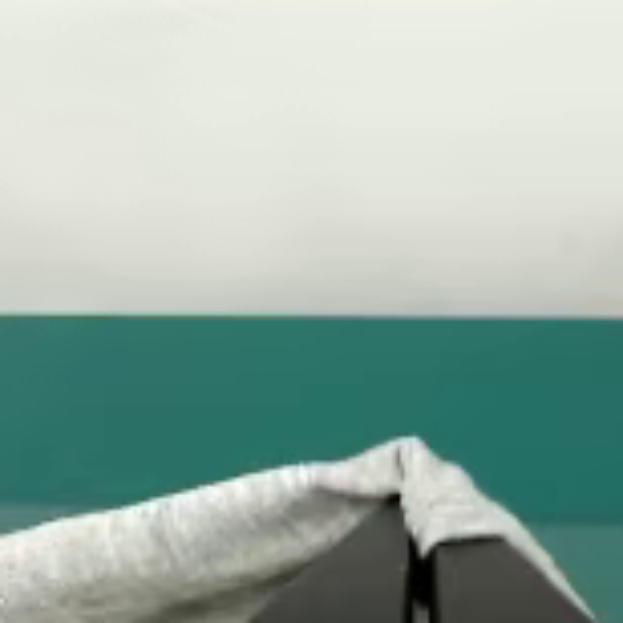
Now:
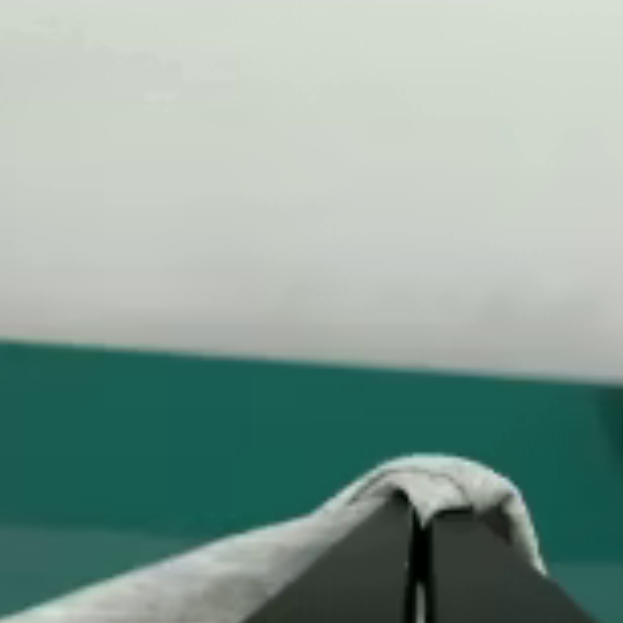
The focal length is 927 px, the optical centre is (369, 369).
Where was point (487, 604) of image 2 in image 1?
on the gripper
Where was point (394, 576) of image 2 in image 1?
on the gripper
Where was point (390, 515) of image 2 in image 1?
on the gripper
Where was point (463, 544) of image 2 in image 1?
on the gripper
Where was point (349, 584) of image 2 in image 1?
on the gripper
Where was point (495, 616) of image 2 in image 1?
on the gripper
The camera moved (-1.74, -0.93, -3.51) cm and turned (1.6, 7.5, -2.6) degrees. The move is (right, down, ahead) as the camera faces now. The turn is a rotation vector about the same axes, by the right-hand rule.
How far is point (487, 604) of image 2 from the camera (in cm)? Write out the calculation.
Same point in image 1: it moves with the camera, so can't triangulate
Depth by eye ≈ 11.5 cm
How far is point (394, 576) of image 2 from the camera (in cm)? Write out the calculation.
Same point in image 1: it moves with the camera, so can't triangulate
Depth by eye ≈ 12.6 cm
